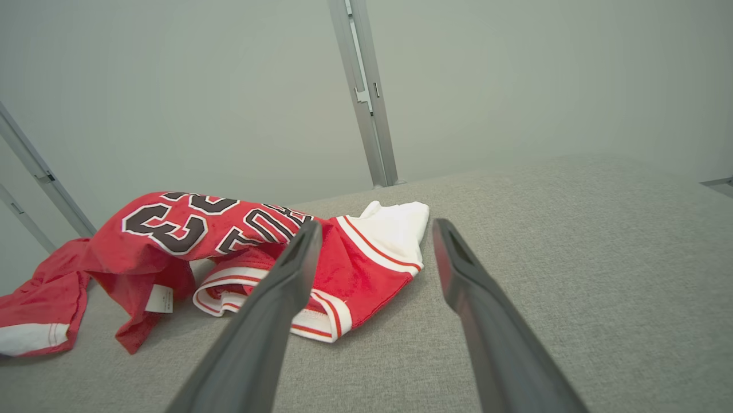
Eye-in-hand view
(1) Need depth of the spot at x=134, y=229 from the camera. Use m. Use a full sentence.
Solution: Looking through the camera, the spot at x=134, y=229 is about 0.253 meters away.
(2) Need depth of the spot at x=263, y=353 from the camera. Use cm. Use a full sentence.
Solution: The camera is separated from the spot at x=263, y=353 by 6.3 centimeters.
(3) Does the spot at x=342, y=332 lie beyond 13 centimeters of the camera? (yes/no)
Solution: yes
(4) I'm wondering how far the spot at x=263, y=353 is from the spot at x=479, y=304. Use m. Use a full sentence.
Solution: As the crow flies, the spot at x=479, y=304 to the spot at x=263, y=353 is 0.055 meters.
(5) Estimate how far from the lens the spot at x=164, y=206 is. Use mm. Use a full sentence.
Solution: The spot at x=164, y=206 lies at roughly 278 millimeters from the camera.
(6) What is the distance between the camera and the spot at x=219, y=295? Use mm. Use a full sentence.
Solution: In camera coordinates, the spot at x=219, y=295 has a depth of 289 millimeters.
